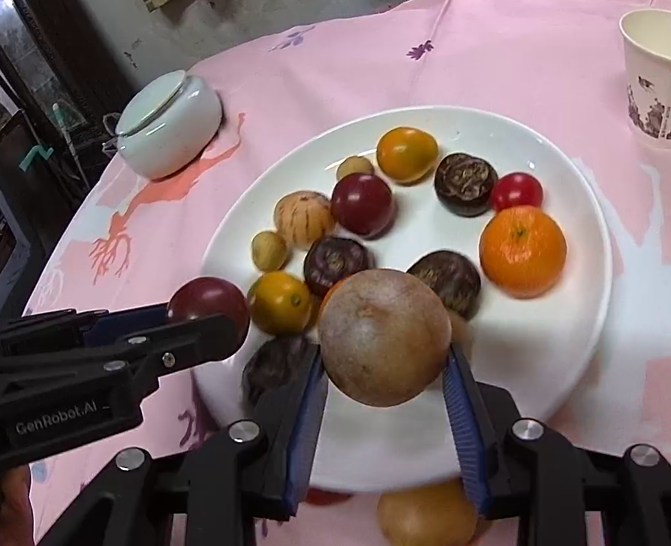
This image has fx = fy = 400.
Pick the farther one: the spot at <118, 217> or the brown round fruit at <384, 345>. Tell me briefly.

I think the spot at <118, 217>.

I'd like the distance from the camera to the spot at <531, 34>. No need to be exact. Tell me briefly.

About 30 cm.

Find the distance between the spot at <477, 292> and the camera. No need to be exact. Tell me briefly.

Roughly 19 cm.

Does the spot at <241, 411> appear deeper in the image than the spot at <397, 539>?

Yep

